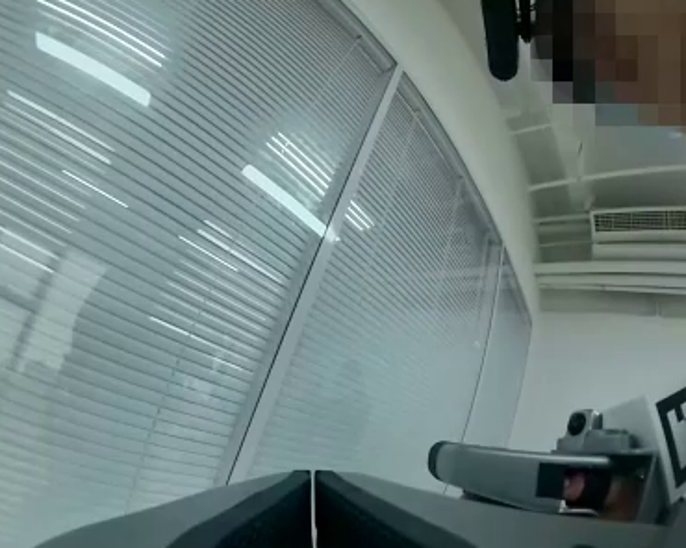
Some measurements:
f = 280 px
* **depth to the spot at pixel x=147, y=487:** 314 millimetres.
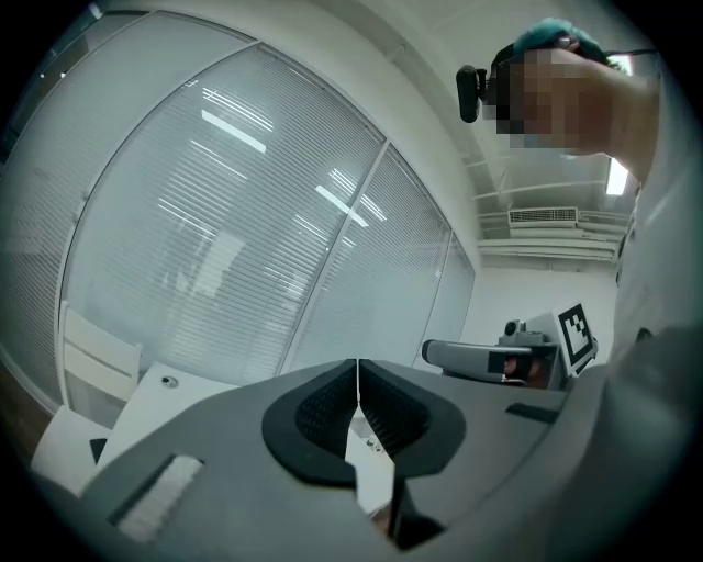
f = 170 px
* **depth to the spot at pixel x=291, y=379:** 70 millimetres.
